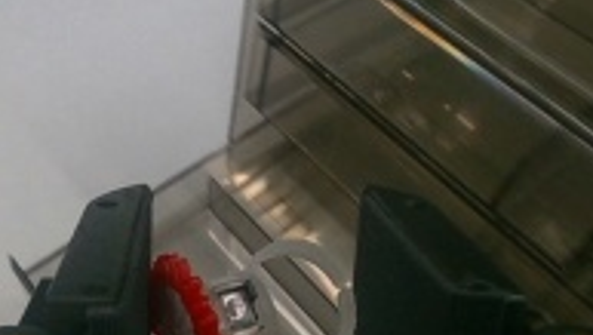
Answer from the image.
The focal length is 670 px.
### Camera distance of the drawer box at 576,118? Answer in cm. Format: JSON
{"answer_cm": 13.0}

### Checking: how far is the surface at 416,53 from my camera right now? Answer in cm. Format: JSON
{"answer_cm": 15.0}

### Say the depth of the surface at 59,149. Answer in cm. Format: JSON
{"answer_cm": 23.2}

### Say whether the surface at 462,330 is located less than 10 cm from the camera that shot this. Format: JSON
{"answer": true}

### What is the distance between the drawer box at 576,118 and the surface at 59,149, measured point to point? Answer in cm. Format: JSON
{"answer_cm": 16.9}

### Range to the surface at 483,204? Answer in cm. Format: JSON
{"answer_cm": 15.6}

